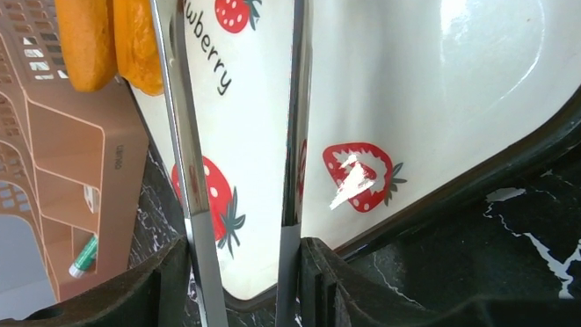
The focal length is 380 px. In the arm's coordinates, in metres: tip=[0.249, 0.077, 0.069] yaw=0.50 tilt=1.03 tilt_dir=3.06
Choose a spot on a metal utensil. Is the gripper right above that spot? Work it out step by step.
Metal utensil: pixel (172, 61)
Where the gripper would land: (243, 245)
Offset right in the image ≈ -0.018 m
Offset up in the image ≈ 0.068 m
Image right, in the arm's axes = (cos(yaw), sin(yaw)) = (cos(0.50), sin(0.50)) = (0.878, 0.479)
Image up, in the arm's axes = (-sin(yaw), cos(yaw)) = (-0.479, 0.878)
Move = offset right × image right + offset up × image up = -0.018 × (0.878, 0.479) + 0.068 × (-0.479, 0.878) = (-0.048, 0.051) m
Target = tip + move = (0.249, 0.077) + (-0.048, 0.051) = (0.201, 0.128) m
Distance to move = √((-0.048)² + 0.051²) = 0.070 m
Lined up (within 0.02 m)? 0.070 ≥ 0.02, so no
